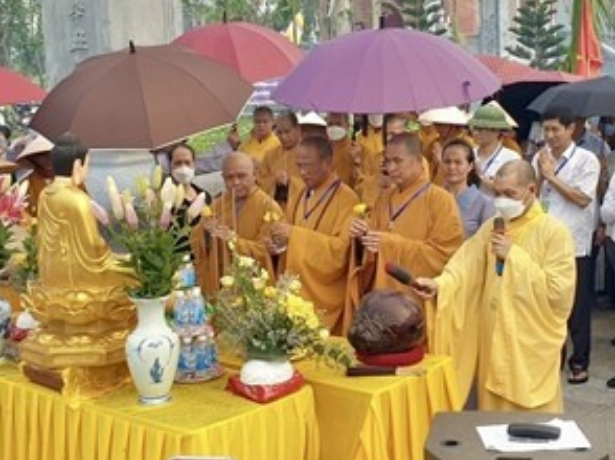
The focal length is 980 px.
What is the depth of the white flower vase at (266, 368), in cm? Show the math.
Opposite edges: (240, 369), (295, 371)
Real size ≈ 19.6 cm
Apparent size = √((295 - 240)² + (371 - 369)²) = 55 px
Distance from the camera = focal length · real size / apparent size = 980 · 19.6 / 55 = 349.2 cm
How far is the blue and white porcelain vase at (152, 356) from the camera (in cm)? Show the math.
Opposite edges: (148, 298), (156, 404)
Real size ≈ 37.2 cm
Apparent size = √((156 - 148)² + (404 - 298)²) = 106 px
Distance from the camera = focal length · real size / apparent size = 980 · 37.2 / 106 = 343.9 cm
